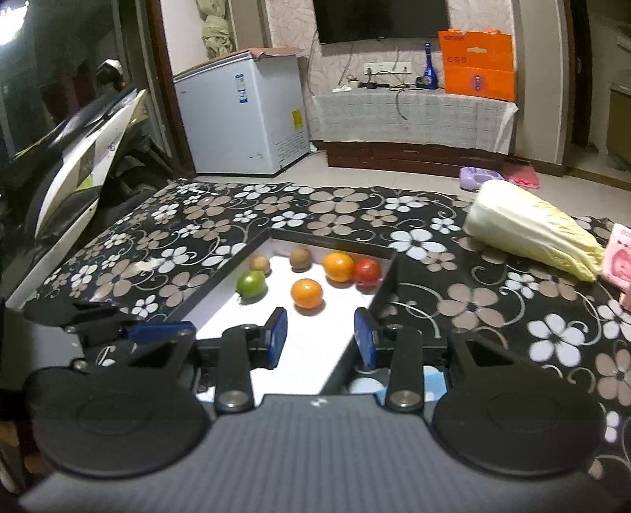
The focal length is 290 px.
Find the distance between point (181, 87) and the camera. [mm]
1822 millimeters

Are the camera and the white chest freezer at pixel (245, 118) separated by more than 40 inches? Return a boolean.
true

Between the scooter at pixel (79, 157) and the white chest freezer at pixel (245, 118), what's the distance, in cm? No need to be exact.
116 centimeters

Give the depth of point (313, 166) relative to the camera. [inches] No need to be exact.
80 inches

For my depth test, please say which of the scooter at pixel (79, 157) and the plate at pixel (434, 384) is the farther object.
the scooter

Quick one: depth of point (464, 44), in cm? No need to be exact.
114 centimeters

